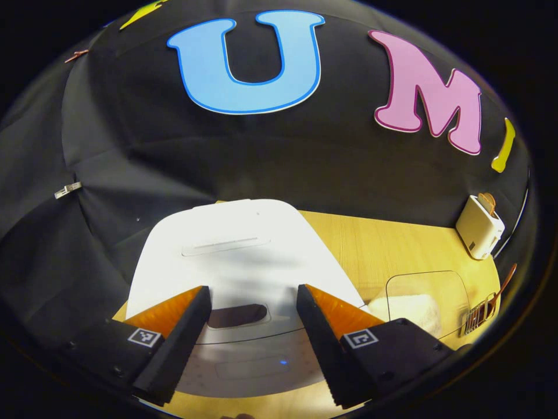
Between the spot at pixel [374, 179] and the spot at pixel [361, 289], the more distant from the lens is the spot at pixel [374, 179].
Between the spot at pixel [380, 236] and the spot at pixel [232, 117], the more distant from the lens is the spot at pixel [380, 236].
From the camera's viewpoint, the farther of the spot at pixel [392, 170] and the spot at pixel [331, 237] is the spot at pixel [331, 237].
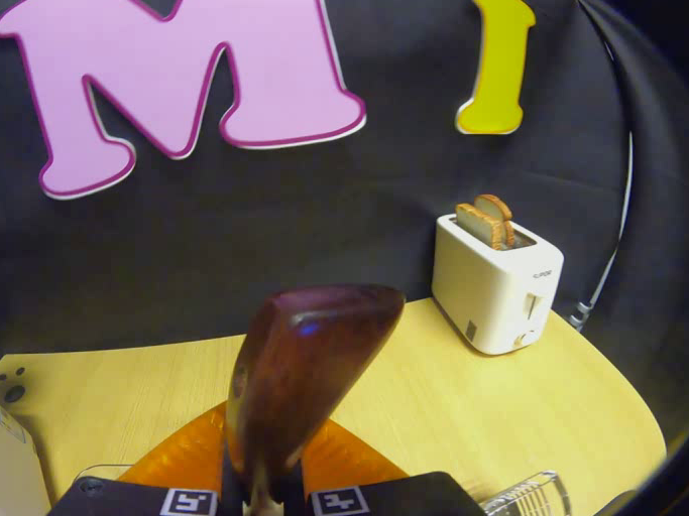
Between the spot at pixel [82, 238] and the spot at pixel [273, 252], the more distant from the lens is the spot at pixel [273, 252].
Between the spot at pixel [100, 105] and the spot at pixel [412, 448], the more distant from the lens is the spot at pixel [412, 448].
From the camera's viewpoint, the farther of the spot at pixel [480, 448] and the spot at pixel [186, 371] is the spot at pixel [186, 371].
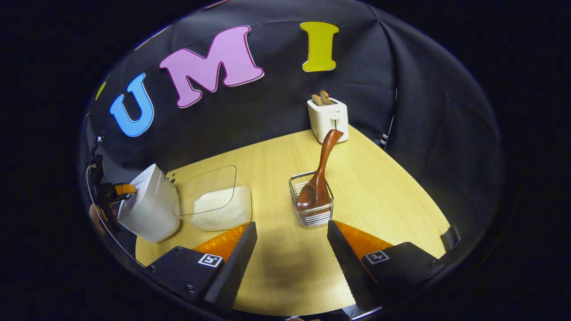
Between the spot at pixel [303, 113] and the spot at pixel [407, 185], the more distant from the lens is the spot at pixel [303, 113].
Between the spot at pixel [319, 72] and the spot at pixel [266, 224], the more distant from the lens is the spot at pixel [319, 72].
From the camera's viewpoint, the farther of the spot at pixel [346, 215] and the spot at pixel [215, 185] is the spot at pixel [215, 185].
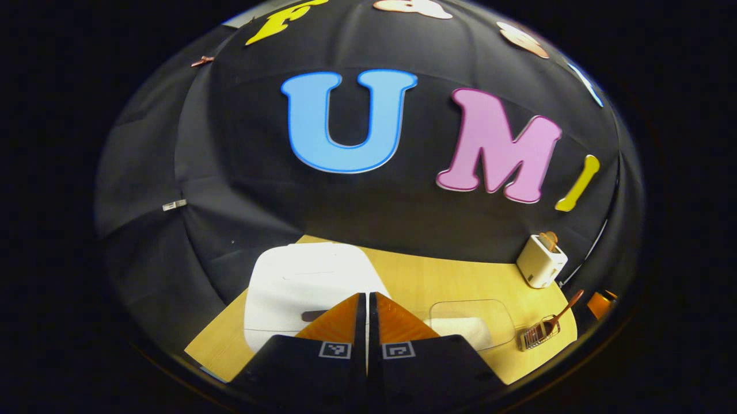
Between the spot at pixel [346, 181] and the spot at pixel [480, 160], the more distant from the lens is the spot at pixel [346, 181].
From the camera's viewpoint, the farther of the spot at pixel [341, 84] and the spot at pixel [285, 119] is the spot at pixel [285, 119].
